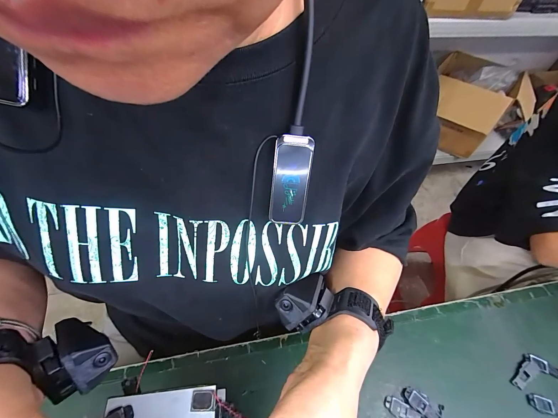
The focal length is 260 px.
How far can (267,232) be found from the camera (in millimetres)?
207

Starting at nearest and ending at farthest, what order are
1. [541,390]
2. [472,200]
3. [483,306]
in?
[541,390] → [483,306] → [472,200]

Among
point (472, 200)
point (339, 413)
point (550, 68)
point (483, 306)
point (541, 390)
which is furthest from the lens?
point (550, 68)

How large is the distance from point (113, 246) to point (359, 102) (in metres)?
0.209

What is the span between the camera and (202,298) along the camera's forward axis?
232mm

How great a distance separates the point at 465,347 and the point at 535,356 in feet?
0.261

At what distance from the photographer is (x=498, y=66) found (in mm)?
1052

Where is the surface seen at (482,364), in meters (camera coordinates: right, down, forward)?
(0.236, 0.181, 0.301)

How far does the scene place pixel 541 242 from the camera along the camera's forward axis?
1.218 ft

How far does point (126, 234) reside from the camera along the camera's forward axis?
18.8 centimetres

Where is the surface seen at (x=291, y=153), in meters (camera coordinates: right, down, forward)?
(0.009, -0.038, 0.177)

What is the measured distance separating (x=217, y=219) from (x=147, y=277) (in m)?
0.078

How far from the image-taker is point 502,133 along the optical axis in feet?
4.365

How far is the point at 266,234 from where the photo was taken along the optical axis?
20.7 cm

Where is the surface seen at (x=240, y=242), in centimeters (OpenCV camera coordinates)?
(-3.1, 2.7, 20.5)

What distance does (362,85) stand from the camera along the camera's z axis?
188 millimetres

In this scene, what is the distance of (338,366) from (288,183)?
12.7 cm

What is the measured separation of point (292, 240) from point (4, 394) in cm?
19.0

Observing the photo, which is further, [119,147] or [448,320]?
[448,320]

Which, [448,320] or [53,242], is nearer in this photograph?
[53,242]

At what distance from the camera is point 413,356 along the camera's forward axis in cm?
30.4

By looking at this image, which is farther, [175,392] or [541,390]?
[541,390]

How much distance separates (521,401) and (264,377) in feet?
0.922
